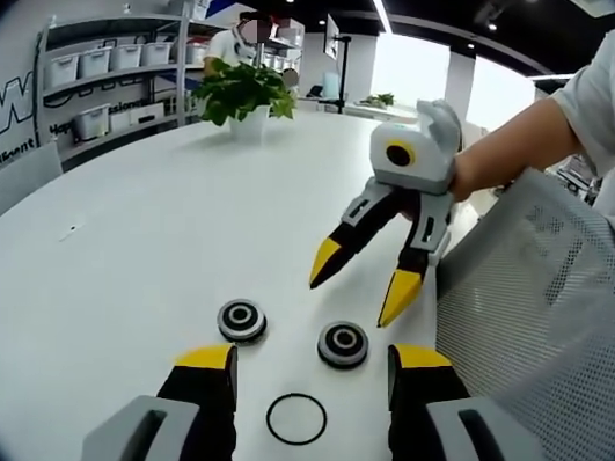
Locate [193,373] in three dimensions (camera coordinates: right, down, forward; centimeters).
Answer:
(-4.4, 5.4, 7.4)

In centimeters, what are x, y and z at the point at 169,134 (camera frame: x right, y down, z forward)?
(-64.5, -44.2, 94.9)

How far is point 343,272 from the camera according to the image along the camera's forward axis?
28.2cm

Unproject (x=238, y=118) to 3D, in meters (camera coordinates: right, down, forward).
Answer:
(-0.235, -0.371, 0.736)

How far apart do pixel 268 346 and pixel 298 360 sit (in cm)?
2.9

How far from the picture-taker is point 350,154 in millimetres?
725

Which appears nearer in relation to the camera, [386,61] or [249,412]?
[249,412]

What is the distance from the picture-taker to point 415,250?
7.30 inches

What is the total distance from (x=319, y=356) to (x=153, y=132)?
117.24 inches

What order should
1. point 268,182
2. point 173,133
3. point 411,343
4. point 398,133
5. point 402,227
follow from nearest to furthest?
point 398,133, point 411,343, point 402,227, point 268,182, point 173,133

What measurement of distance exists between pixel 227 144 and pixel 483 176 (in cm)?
74.3

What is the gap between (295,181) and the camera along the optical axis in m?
0.506

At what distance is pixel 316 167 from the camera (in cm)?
59.1

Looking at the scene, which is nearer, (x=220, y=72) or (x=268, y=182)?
(x=268, y=182)

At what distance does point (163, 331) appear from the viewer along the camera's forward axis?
19.1 cm

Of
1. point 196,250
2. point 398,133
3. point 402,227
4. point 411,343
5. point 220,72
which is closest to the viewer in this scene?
point 398,133

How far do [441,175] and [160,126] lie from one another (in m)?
2.994

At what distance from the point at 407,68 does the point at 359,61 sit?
106.5 cm

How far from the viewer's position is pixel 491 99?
3.588 m

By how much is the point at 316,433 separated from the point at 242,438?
5.4 centimetres

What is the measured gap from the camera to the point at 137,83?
73.85 inches

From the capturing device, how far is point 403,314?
233 millimetres

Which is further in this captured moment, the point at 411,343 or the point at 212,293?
the point at 212,293
